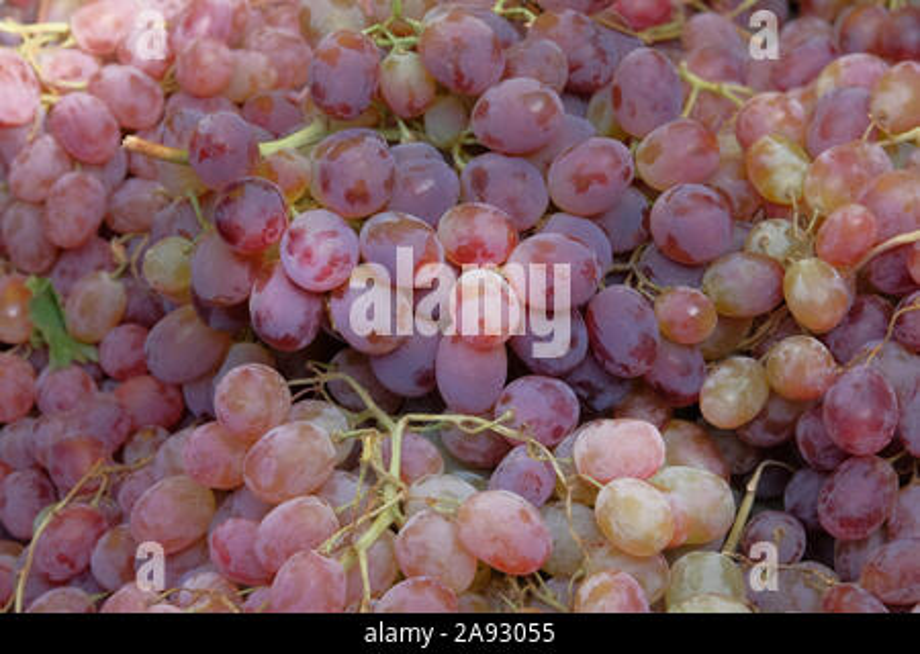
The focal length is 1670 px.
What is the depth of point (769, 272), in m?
0.406
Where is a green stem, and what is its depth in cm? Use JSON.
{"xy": [295, 139], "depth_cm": 42.3}
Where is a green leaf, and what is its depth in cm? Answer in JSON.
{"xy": [54, 325], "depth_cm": 47.8}
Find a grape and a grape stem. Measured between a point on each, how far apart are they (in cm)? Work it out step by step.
Grape: pixel (553, 272), depth ~ 38.9 cm
Grape stem: pixel (264, 148), depth ~ 41.8 cm
Difference across the image ~ 7.7 cm
Depth difference = 41.8 - 38.9 = 2.9 cm
Straight-line distance = sqrt(difference across the image**2 + depth difference**2) = sqrt(7.7**2 + 2.9**2) = 8.2 cm
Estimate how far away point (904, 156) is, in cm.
42.9
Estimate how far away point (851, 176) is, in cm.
41.1
